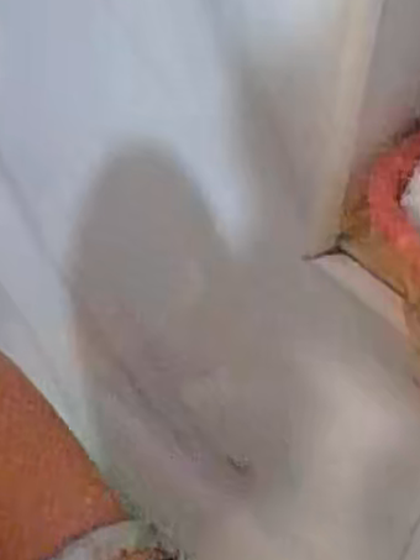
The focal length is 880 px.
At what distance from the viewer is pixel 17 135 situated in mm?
760

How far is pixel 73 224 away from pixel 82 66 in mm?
183

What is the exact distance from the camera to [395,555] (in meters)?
0.590

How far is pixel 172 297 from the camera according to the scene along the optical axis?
0.771 metres

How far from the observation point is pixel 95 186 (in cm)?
74.2

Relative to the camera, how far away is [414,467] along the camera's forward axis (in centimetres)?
51.1

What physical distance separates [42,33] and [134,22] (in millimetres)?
103

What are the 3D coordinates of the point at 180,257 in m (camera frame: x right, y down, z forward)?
(-0.024, -0.019, 0.740)

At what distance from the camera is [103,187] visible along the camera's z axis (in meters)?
0.735

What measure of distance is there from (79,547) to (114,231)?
476mm

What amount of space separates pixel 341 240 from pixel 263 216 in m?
0.218

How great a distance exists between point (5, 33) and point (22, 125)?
0.291 feet

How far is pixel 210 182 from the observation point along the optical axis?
26.01 inches

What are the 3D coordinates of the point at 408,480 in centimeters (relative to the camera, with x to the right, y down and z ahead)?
(11.7, 11.8, 52.6)

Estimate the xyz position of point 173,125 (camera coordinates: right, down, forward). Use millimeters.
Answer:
(-27, -113, 638)

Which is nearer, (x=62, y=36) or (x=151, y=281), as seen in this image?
(x=62, y=36)

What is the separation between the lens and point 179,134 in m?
0.640

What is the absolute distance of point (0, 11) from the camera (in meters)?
0.666

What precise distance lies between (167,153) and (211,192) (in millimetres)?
44
